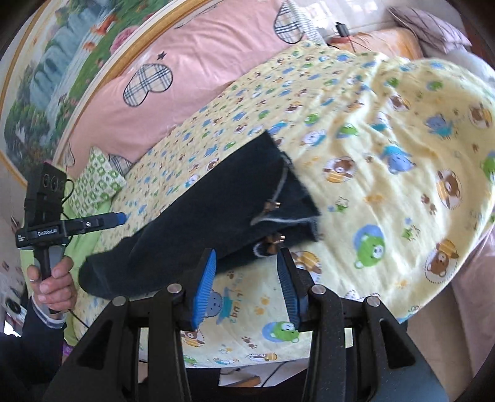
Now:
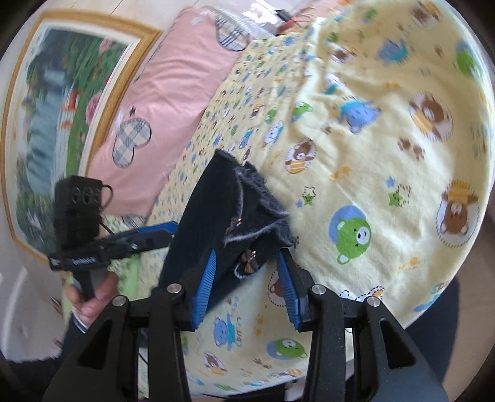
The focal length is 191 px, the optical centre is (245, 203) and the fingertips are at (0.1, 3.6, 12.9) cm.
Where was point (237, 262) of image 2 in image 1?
[258, 241]
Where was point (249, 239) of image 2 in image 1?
[286, 223]
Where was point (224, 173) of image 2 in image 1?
[268, 155]
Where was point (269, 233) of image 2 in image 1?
[303, 224]
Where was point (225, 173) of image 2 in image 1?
[269, 155]
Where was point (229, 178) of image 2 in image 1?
[272, 161]
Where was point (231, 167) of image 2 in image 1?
[278, 153]
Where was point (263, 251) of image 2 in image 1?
[292, 238]
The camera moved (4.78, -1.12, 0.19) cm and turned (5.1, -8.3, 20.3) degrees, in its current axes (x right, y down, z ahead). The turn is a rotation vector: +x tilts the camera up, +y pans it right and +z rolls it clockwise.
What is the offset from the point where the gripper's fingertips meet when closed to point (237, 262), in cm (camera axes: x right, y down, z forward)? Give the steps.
Same point in image 1: (258, 241)
Lens distortion: small
Corrected for the turn = (258, 241) rotated by (-5.1, 8.3, -20.3) degrees = (302, 248)
Parallax in x = 302 - 237 = 65 px
Pixels from centre = 302 - 245 = 57 px
Depth = (focal length · move right - pixels from centre · move ahead) / parallax = (191 · 4.78 - 57 · 0.19) / 65 = (912.98 - 10.83) / 65 = 902.15 / 65 = 13.9 cm
Right of the camera = (x - centre x) · depth / focal length = (237 - 245) · 13.9 / 191 = -0.6 cm
Down from the camera = (y - centre y) · depth / focal length = (262 - 203) · 13.9 / 191 = 4.3 cm
From the fingertips = (right, down, depth) - fingertips = (-0.6, 4.3, 13.9) - (0.1, 3.6, 12.9) = (-0.7, 0.7, 1.0) cm
Between the fingers? maybe
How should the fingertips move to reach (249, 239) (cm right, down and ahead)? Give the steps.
Same point in image 1: (286, 223)
Lens distortion: small
Corrected for the turn = (286, 223) rotated by (-5.1, 8.3, -20.3) degrees = (324, 220)
Parallax in x = 324 - 249 = 75 px
Pixels from centre = 324 - 245 = 79 px
Depth = (focal length · move right - pixels from centre · move ahead) / parallax = (191 · 4.78 - 79 · 0.19) / 75 = (912.98 - 15.01) / 75 = 897.97 / 75 = 12.0 cm
Right of the camera = (x - centre x) · depth / focal length = (249 - 245) · 12.0 / 191 = 0.3 cm
Down from the camera = (y - centre y) · depth / focal length = (239 - 203) · 12.0 / 191 = 2.3 cm
From the fingertips = (right, down, depth) - fingertips = (0.3, 2.3, 12.0) - (0.1, 3.6, 12.9) = (0.2, -1.3, -0.9) cm
Between the fingers? maybe
